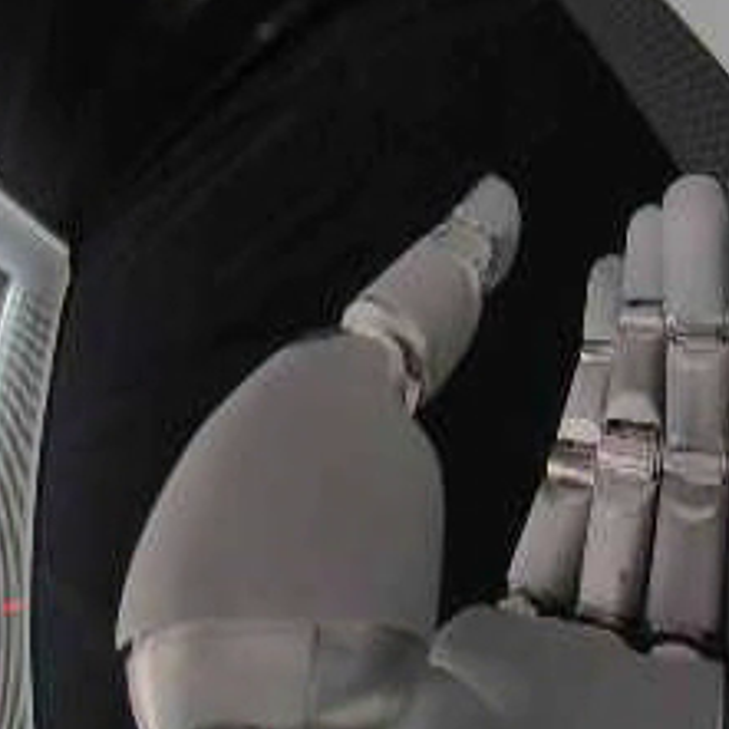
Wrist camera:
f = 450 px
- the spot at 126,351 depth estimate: 165.5 cm
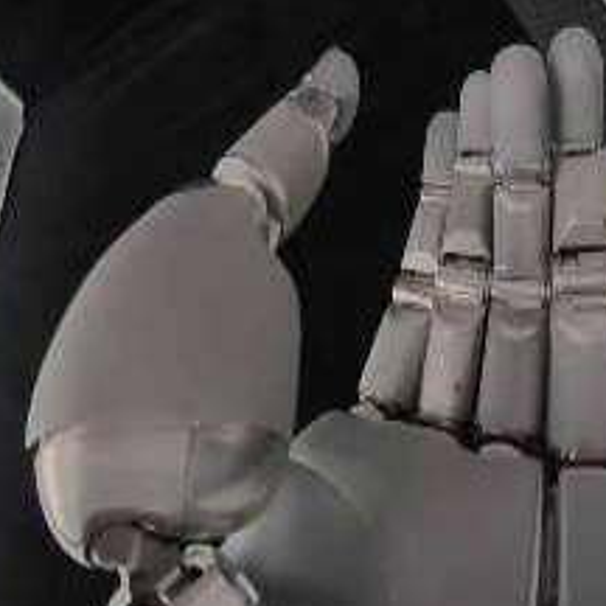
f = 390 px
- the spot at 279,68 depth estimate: 123.4 cm
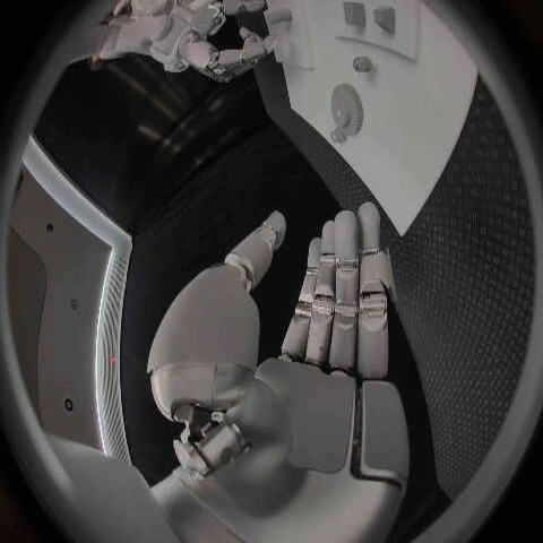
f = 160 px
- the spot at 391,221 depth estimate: 18.1 cm
